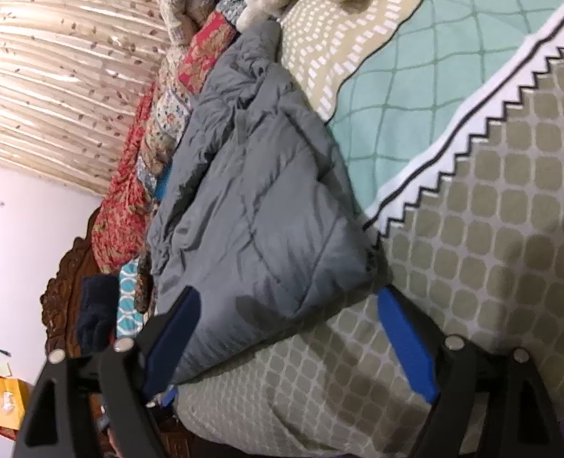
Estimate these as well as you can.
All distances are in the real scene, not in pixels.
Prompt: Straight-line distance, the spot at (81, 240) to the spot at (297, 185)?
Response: 179.3cm

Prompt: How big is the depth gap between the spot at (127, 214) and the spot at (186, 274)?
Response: 77.7cm

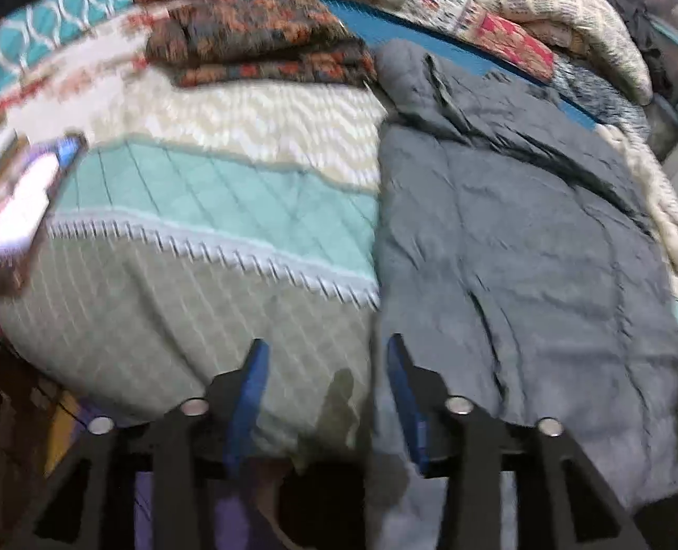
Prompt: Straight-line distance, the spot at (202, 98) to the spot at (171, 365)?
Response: 23.6cm

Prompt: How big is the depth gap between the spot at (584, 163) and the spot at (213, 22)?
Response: 5.9cm

